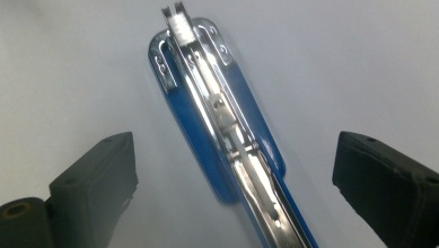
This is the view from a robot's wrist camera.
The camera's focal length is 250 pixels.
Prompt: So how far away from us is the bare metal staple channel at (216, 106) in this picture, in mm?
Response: 146 mm.

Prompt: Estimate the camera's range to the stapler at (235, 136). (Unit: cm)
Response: 14.0 cm.

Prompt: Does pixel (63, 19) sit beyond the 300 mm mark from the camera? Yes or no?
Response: No.

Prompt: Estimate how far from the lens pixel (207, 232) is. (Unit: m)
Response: 0.154 m.

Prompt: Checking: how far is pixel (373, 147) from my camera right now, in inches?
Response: 3.2 in.

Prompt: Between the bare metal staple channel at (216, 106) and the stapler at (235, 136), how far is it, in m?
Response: 0.021 m.

